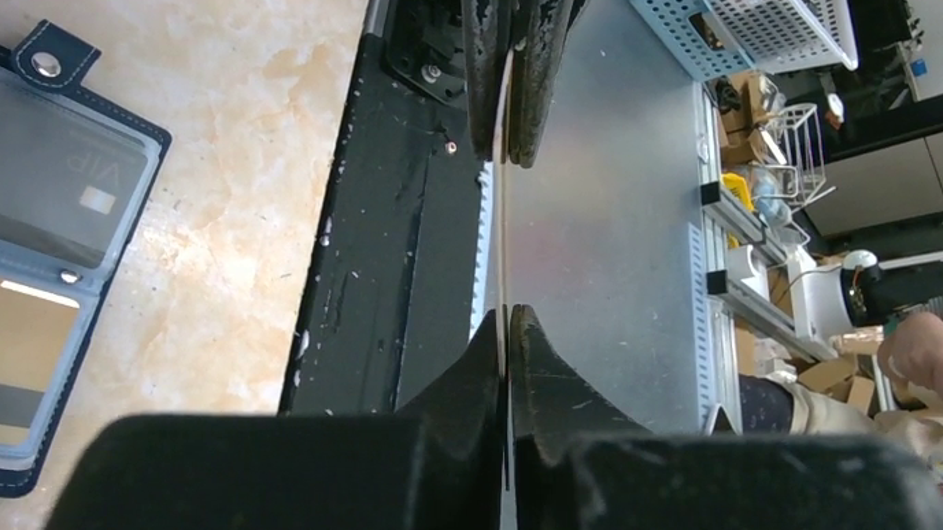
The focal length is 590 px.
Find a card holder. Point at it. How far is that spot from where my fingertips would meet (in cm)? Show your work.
Where the fingertips would meet: at (511, 319), depth ≈ 14.9 cm
Card holder: at (39, 156), depth ≈ 22.6 cm
Ahead = object depth - fingertip depth = 22.6 - 14.9 = 7.7 cm
Right of the fingertips ≈ -18.2 cm
Down from the fingertips ≈ -5.2 cm
Total distance = √(ahead² + right² + down²) = √(7.7² + (-18.2)² + (-5.2)²) = 20.4 cm
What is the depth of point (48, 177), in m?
0.227
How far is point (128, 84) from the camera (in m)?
0.269
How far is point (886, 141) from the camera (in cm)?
422.9
